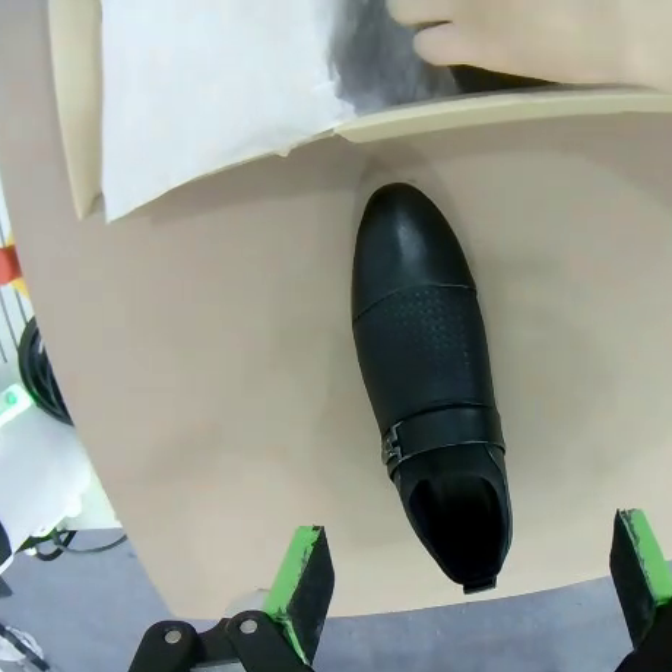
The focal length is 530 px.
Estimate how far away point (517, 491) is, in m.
0.406
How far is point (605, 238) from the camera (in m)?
0.332
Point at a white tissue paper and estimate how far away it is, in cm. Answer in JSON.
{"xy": [216, 84], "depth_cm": 22.3}
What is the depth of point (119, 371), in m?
0.394
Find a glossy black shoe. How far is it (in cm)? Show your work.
Position in the image: (418, 325)
Edge pixels: (393, 184), (463, 587)
Span in the image = sqrt((463 - 393)^2 + (587 - 184)^2) = 409 px
Physical span ≈ 25.4 cm
Depth = focal length * physical span / span in the image = 530 * 25.4 / 409 = 32.9 cm
